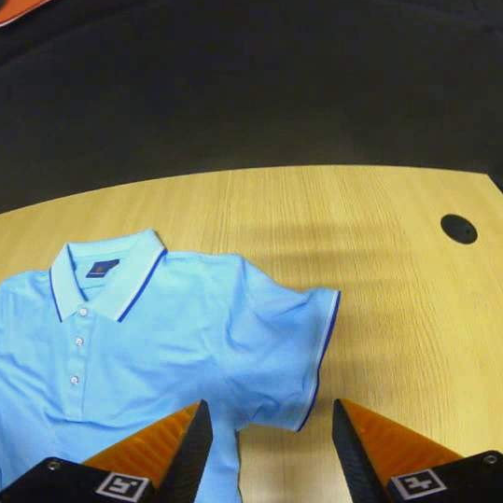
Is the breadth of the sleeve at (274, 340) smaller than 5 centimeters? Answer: No.
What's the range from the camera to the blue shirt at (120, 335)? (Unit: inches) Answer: 10.2
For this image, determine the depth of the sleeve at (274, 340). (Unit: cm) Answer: 25.1
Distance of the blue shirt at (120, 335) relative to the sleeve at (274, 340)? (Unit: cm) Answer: 14.7
